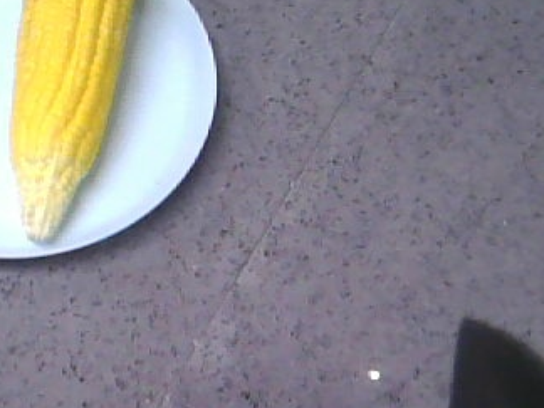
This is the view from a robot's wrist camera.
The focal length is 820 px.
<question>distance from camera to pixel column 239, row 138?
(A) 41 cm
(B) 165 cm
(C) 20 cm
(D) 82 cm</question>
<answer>A</answer>
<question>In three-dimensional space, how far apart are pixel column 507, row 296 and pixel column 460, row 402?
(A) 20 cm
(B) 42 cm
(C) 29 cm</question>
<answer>C</answer>
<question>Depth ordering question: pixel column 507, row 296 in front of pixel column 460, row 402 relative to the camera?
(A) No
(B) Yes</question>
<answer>A</answer>
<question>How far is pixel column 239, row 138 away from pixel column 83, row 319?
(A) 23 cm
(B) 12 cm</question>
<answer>B</answer>
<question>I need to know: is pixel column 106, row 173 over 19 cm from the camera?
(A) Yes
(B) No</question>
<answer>A</answer>
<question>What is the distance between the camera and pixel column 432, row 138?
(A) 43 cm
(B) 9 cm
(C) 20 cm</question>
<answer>A</answer>
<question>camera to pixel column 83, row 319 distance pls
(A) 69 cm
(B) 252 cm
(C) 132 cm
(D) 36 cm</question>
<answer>D</answer>
